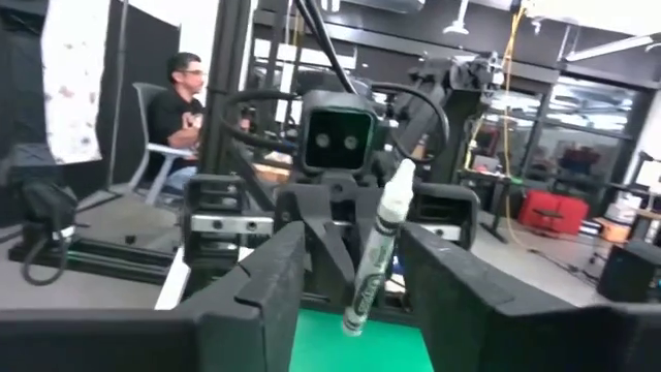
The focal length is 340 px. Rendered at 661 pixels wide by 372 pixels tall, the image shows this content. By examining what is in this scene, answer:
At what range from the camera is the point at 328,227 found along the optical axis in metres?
0.173

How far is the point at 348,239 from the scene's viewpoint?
20.0 cm

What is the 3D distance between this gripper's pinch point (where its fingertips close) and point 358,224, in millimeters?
73

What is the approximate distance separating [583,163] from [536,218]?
3.262 ft

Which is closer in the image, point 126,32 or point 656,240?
point 126,32

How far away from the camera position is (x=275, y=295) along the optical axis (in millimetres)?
67

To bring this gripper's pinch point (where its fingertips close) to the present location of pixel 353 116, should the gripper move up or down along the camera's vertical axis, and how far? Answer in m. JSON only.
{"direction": "up", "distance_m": 0.062}

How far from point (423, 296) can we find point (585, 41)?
5326 mm

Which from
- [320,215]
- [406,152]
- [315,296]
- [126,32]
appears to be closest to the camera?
[320,215]

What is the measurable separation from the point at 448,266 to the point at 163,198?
2.018 meters

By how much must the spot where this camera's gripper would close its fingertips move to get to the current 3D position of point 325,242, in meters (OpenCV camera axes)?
(-0.012, 0.010, 0.052)

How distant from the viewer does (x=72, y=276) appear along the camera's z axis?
48.8 centimetres

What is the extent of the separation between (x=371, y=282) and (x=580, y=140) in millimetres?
5542

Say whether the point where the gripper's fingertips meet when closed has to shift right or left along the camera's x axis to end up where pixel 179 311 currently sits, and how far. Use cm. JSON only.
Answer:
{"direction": "left", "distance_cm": 2.7}

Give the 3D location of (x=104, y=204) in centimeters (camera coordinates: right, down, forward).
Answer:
(-190.2, 17.2, 281.8)

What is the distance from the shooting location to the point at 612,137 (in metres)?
4.395

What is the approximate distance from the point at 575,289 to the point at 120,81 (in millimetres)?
4214

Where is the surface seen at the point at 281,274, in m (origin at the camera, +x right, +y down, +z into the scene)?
(-0.010, 0.019, 0.072)

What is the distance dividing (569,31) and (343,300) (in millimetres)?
5261

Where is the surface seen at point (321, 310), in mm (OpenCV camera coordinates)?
(-10, 195, 514)

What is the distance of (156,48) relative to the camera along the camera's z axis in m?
3.064

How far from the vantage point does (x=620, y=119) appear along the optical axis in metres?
4.351

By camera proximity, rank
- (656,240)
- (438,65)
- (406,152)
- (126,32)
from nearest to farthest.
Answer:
1. (406,152)
2. (438,65)
3. (126,32)
4. (656,240)

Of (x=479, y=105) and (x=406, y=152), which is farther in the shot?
(x=479, y=105)

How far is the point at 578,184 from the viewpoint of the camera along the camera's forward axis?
4536mm

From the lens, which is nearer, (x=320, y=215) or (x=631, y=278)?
(x=320, y=215)

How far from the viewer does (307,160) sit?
22.7 centimetres
